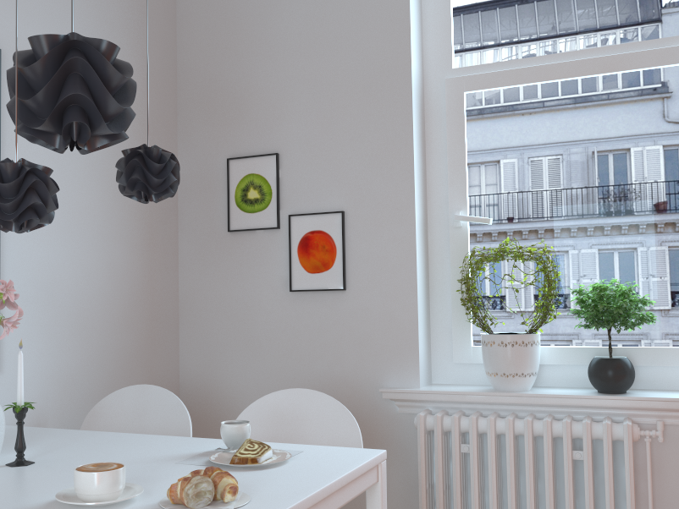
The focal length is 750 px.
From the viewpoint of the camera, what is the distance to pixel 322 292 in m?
3.08

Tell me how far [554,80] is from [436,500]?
65.1 inches

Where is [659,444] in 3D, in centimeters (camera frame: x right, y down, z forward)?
(108, 65, 260)

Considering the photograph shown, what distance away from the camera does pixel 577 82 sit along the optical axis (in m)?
2.93

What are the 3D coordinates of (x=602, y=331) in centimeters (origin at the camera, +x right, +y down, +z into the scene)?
(98, 29, 284)

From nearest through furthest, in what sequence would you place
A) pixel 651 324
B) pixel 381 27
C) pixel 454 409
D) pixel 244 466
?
pixel 244 466 → pixel 651 324 → pixel 454 409 → pixel 381 27

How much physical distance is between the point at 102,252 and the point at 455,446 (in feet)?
4.95

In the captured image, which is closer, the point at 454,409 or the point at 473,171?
the point at 454,409

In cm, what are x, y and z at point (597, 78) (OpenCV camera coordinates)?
(97, -67, 290)

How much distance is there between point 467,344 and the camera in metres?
3.01

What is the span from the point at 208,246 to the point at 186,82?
76cm

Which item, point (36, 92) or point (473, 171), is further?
point (473, 171)

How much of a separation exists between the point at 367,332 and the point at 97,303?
3.47ft

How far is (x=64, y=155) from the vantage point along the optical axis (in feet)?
8.81

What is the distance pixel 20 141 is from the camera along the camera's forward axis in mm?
2487

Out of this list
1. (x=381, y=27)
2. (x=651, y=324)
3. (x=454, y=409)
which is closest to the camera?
(x=651, y=324)

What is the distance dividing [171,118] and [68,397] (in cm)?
134

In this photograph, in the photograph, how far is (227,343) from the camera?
3.23m

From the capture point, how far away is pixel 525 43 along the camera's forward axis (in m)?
3.04

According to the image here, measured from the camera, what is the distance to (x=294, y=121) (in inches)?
125

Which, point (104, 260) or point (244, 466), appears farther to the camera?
point (104, 260)

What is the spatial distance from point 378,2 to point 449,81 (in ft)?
1.41

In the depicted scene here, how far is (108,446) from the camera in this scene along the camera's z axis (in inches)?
76.0
